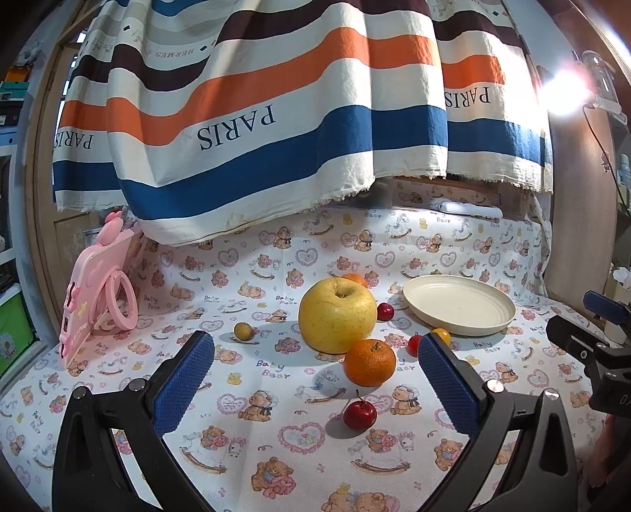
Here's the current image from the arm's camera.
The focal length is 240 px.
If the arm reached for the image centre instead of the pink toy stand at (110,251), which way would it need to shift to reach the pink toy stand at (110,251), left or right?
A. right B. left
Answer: B
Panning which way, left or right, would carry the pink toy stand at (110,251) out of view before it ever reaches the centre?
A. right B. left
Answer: A
